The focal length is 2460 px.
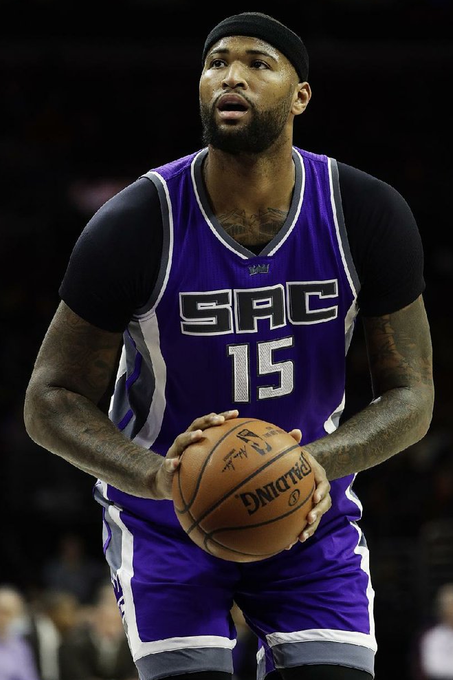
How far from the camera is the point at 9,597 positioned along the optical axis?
18.4m

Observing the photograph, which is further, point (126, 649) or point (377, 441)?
point (126, 649)

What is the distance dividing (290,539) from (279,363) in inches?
35.4

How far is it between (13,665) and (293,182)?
36.9 feet

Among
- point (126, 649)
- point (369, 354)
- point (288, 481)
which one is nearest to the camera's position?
point (288, 481)

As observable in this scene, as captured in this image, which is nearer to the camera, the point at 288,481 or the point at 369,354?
the point at 288,481

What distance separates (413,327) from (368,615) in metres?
0.88

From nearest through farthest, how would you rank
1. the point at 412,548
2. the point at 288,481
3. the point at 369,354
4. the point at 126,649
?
1. the point at 288,481
2. the point at 369,354
3. the point at 126,649
4. the point at 412,548

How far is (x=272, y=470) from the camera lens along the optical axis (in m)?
6.30

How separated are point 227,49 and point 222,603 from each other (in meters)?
1.61

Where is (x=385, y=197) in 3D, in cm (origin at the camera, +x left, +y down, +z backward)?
(-48, -43, -740)

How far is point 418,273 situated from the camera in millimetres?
7425

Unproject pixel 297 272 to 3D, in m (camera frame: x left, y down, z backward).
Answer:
(-0.21, -0.20, -7.26)

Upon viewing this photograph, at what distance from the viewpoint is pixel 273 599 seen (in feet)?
23.6

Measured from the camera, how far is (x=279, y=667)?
282 inches

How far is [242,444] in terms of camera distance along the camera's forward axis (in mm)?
6401

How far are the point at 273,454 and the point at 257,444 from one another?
7 centimetres

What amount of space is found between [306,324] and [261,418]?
12.4 inches

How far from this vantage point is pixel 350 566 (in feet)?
24.1

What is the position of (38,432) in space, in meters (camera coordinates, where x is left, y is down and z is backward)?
(0.55, 0.27, -7.21)

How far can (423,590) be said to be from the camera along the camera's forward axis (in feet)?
76.7

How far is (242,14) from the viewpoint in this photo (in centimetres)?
737
